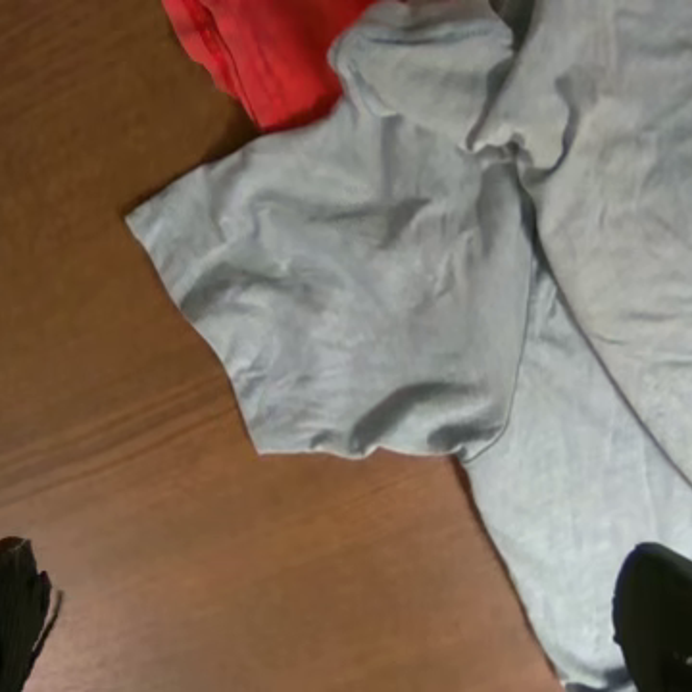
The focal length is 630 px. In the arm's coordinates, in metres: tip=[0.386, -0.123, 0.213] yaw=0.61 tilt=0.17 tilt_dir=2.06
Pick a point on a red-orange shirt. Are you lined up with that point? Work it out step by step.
Red-orange shirt: pixel (268, 47)
Spot straight below the gripper: (322, 303)
Error right in the picture ≈ -0.023 m
Error up in the picture ≈ 0.114 m
Picture right, in the arm's axes = (cos(yaw), sin(yaw)) = (cos(0.61), sin(0.61)) = (0.820, 0.573)
Picture up, in the arm's axes = (-sin(yaw), cos(yaw)) = (-0.573, 0.820)
Move = error right × picture right + error up × picture up = -0.023 × (0.820, 0.573) + 0.114 × (-0.573, 0.820) = (-0.084, 0.080) m
Goal = tip + move = (0.386, -0.123) + (-0.084, 0.080) = (0.302, -0.043) m
Distance to move = √((-0.084)² + 0.080²) = 0.116 m
Lined up (within 0.02 m)? 0.116 ≥ 0.02, so no
